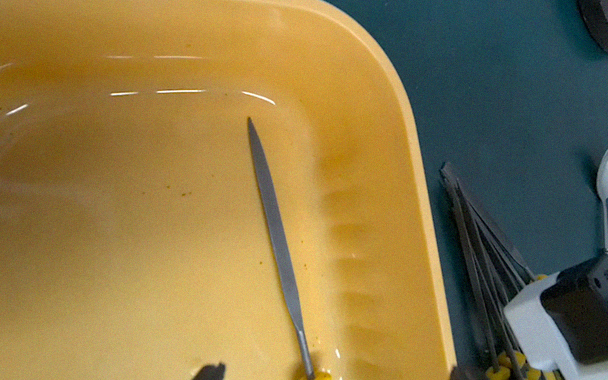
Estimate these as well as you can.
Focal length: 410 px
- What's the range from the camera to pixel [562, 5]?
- 35.2 centimeters
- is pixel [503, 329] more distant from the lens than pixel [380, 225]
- yes
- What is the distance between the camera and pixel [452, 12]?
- 27.6 centimeters
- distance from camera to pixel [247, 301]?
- 18.7 centimeters
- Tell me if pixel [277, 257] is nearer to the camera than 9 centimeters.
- no
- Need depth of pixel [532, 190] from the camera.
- 30.4 centimeters
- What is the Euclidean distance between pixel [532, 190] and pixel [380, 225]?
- 19.6 centimeters
